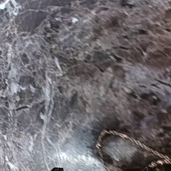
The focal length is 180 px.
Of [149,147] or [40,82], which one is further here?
[40,82]

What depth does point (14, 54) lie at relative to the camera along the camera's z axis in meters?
0.142

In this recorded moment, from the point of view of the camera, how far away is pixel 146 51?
90 mm

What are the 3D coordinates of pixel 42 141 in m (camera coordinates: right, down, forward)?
(-0.034, 0.043, 0.130)

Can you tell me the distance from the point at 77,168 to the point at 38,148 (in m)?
0.038

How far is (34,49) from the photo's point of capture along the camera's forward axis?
0.129m

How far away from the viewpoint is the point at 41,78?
0.127m

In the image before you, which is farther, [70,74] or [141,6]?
[70,74]

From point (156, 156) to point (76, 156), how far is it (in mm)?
55

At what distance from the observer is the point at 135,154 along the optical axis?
0.095 metres

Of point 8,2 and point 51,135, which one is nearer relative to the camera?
point 51,135

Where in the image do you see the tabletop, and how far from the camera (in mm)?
[147, 40], 89 mm

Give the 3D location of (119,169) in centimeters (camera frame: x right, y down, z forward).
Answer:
(2.1, 5.2, 10.0)

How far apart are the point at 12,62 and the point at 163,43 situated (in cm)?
12.0

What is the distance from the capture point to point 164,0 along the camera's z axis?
83mm

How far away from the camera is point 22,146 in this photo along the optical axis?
14.4cm

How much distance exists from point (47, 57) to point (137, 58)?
0.211ft

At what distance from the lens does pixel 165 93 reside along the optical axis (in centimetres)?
8.6
